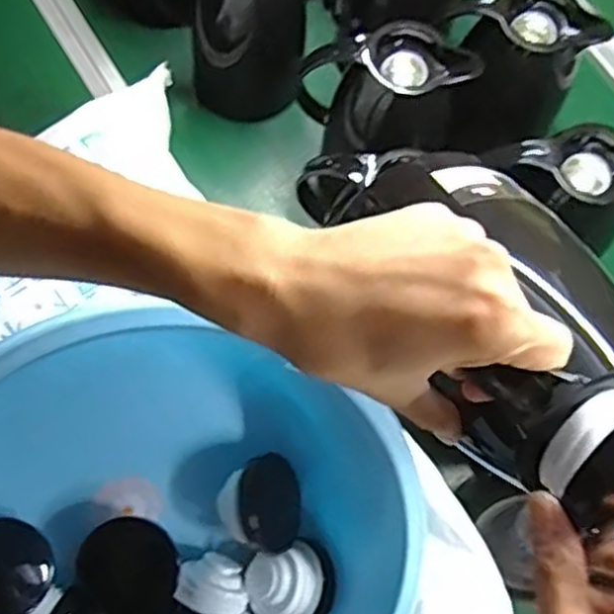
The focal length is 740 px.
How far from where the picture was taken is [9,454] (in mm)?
538

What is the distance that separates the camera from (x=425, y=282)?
0.29 meters

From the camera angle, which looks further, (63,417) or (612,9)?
(612,9)

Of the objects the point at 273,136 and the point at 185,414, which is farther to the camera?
the point at 273,136

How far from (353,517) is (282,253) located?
36.2 cm

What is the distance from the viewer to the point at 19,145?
32.1cm

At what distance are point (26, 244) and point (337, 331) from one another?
0.15 metres

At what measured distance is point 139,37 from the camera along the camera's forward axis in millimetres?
962

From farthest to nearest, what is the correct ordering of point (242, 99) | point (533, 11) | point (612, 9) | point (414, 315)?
point (612, 9) → point (242, 99) → point (533, 11) → point (414, 315)

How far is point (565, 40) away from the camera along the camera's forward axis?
2.379 ft

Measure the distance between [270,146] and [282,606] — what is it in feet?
1.83

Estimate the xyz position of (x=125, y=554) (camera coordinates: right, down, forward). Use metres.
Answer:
(-0.143, 0.194, 0.559)

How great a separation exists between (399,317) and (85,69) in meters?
1.09

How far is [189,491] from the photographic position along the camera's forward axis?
60.3 centimetres

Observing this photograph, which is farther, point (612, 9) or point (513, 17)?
point (612, 9)

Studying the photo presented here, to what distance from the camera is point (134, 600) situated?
563 mm

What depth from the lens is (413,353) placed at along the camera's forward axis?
0.953 feet

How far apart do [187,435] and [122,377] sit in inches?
2.97

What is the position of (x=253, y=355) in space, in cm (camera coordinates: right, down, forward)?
(-4.3, 3.9, 58.5)

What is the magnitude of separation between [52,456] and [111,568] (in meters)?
0.10

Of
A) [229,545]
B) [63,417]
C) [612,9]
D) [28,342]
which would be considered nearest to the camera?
[28,342]

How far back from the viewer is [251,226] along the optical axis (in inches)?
11.97

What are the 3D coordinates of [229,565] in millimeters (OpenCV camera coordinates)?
(-63, 212, 590)
